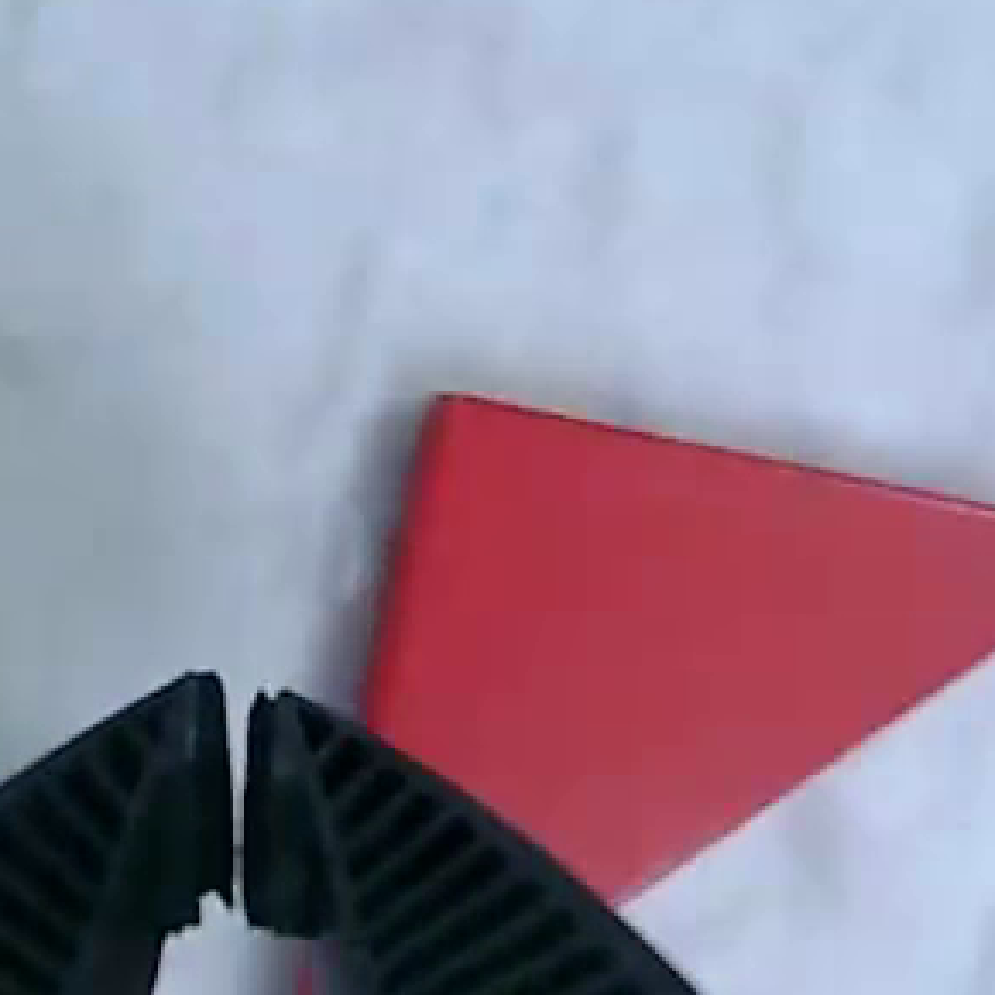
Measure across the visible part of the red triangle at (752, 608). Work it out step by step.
Real size ~ 3.7 cm
Opposite edges: (704, 845), (783, 462)
Size in the image = sqrt((783 - 704)**2 + (845 - 462)**2) = 391 px
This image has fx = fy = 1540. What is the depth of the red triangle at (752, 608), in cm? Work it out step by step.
Depth = focal length * real size / size in the image = 1540 * 3.7 / 391 = 14.6 cm
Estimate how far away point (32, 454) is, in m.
0.145
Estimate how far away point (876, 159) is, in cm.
14.8
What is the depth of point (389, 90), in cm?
14.7
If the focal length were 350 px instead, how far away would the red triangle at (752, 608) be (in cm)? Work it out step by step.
Depth = focal length * real size / size in the image = 350 * 3.7 / 391 = 3.3 cm
